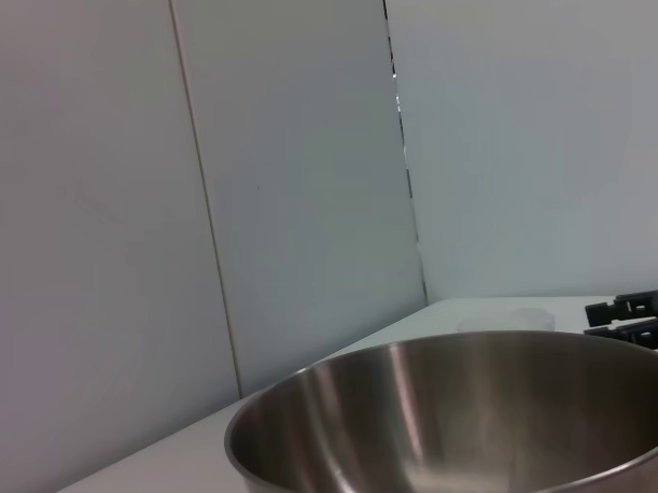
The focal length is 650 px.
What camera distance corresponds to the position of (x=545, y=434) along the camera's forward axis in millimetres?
375

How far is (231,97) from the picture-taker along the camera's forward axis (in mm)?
678

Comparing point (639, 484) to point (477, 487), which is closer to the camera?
point (639, 484)

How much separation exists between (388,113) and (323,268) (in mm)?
262

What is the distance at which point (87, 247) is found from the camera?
544 mm

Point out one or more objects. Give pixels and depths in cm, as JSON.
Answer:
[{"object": "bowl", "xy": [464, 420], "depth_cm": 40.1}]

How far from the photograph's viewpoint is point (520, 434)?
384 millimetres

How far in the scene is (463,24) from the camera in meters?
0.855

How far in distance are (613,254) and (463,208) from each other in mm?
201

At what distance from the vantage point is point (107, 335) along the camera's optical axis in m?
0.555

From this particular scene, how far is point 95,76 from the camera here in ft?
1.829

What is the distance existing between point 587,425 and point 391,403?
4.44 inches

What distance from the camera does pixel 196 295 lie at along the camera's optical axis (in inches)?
24.82

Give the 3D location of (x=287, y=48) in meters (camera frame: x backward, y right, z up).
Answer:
(-0.751, -0.048, 0.225)

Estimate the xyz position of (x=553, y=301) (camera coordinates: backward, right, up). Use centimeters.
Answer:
(-82.3, 27.9, -6.9)

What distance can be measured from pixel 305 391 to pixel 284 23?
19.70 inches

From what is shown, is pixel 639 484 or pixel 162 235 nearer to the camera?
pixel 639 484
